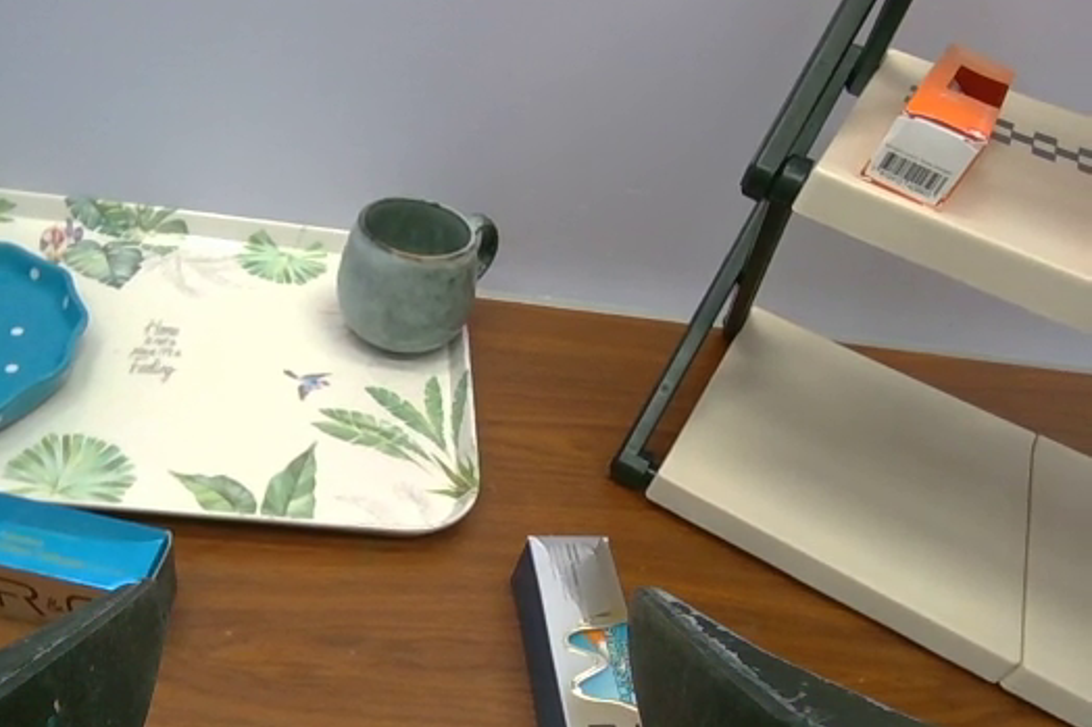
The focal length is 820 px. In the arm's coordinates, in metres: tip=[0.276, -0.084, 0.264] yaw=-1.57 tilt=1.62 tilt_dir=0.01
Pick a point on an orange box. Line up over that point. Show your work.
Orange box: pixel (940, 130)
Where the gripper would land: below the image
Offset right in the image ~ 0.221 m
Offset up in the image ~ 0.252 m
Image right, in the arm's axes = (cos(yaw), sin(yaw)) = (cos(-1.57), sin(-1.57)) = (0.001, -1.000)
Image up, in the arm's axes = (-sin(yaw), cos(yaw)) = (1.000, 0.001)
Move = offset right * image right + offset up * image up = 0.221 * (0.001, -1.000) + 0.252 * (1.000, 0.001) = (0.252, -0.221) m
Goal = tip + move = (0.276, -0.084) + (0.252, -0.221) = (0.528, -0.305) m
Distance to move = sqrt(0.252**2 + (-0.221)**2) = 0.335 m
Lined up already (within 0.02 m)? 0.335 >= 0.02, so no
